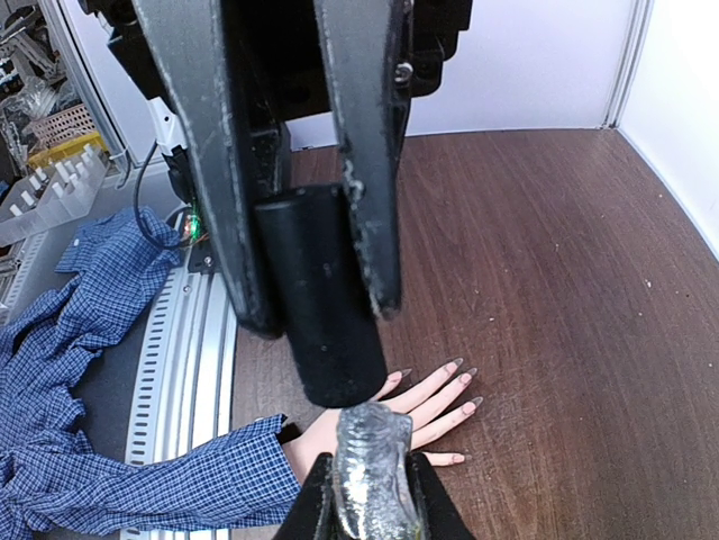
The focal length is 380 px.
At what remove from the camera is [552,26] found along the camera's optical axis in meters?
0.522

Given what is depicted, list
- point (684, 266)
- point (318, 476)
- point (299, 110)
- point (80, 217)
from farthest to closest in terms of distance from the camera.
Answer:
point (80, 217)
point (684, 266)
point (299, 110)
point (318, 476)

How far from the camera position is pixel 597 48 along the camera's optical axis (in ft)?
1.809

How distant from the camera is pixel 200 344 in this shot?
408 millimetres

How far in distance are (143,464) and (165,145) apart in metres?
0.354

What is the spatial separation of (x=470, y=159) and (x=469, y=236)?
0.171m

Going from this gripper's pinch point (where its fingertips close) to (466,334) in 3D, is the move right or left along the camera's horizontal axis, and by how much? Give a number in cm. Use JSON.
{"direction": "right", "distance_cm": 10.8}

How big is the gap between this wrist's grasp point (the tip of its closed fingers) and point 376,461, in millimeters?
19

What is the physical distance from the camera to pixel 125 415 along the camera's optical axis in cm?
35.5

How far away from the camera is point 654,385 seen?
329mm

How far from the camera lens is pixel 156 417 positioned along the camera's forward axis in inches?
13.93

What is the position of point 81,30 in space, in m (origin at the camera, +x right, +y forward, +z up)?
(-0.474, 0.429, 0.395)

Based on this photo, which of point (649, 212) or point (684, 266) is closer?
point (684, 266)

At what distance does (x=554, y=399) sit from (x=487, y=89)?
538 millimetres

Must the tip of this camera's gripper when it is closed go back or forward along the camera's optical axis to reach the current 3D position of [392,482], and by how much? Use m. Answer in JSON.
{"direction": "back", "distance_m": 0.019}

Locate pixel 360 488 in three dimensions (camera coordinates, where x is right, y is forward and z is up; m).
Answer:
(-0.001, 0.070, -0.046)

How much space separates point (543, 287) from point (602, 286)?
0.281 ft

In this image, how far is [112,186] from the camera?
2.053ft

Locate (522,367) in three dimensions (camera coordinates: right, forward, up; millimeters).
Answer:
(165, 367, -104)

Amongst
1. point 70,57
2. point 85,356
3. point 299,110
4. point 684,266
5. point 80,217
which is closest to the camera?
point 299,110

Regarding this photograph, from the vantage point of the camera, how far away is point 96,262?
409 mm

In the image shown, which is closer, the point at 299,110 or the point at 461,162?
the point at 299,110

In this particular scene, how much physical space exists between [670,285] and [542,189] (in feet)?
0.785

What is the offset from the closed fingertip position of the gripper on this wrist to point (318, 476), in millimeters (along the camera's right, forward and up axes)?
(-12, -19, 10)

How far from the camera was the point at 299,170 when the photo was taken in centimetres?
59.3

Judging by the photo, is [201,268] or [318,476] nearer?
[318,476]

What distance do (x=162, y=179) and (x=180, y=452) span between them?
1.599ft
